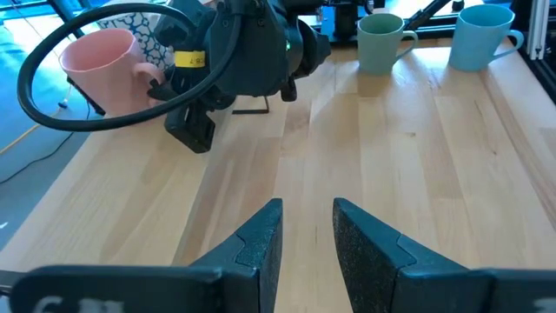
Prompt: If this image were displayed mirrored, would the blue-flowered mug at (137,22) show up on the right or left half?
A: left B: right
Response: B: right

Prompt: Suppose the gripper grabbed at its current spot and missed the pink mug at (115,68); from the camera's view, was the pink mug at (115,68) to the left or right of the miss?
A: left B: right
Response: A: left

Prompt: With the camera held level facing north, which way from centre lies the pink mug at (115,68), east or west?
A: west B: east
Response: A: west

Prompt: Taking x to grow rightward, would the offset dx = x_object - x_centre for the blue-flowered mug at (137,22) be positive or negative?
A: positive B: negative
Response: B: negative

